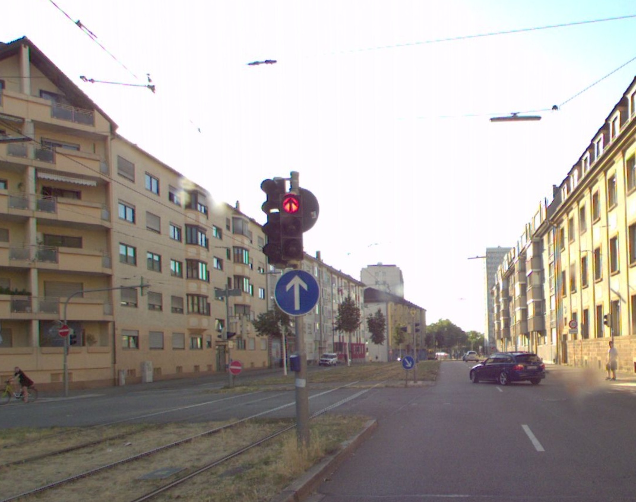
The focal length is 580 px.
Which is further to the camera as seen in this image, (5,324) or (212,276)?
(212,276)

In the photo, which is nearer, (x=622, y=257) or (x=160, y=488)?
(x=160, y=488)

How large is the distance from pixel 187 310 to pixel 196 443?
130ft

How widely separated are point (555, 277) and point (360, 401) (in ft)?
106

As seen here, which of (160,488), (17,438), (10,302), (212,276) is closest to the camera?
(160,488)

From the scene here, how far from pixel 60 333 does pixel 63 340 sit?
5.23 meters

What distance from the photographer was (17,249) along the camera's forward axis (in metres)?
37.3

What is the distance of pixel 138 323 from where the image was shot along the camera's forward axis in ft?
137

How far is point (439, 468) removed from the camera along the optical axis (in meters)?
6.79

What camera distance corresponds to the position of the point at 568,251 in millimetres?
39459

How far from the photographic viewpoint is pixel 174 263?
47637mm

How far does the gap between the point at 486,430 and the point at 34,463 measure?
23.7 feet

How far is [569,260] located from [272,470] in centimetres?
3752

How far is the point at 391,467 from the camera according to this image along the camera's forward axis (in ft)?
23.5

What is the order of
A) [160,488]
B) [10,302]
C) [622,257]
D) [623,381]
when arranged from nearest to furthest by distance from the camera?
[160,488], [623,381], [622,257], [10,302]

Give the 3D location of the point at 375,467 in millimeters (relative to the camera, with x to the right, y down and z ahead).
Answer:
(755, 2759, 7171)

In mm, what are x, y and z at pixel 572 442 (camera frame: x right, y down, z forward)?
(4103, 3004, 8381)

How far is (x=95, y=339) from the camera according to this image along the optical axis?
126 feet

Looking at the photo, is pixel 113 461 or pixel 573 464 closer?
pixel 573 464

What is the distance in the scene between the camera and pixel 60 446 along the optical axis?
10.7 meters

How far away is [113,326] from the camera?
39.1 meters

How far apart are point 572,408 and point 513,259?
61.4m

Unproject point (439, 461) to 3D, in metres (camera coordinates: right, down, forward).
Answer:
(1.63, 2.76, 7.25)
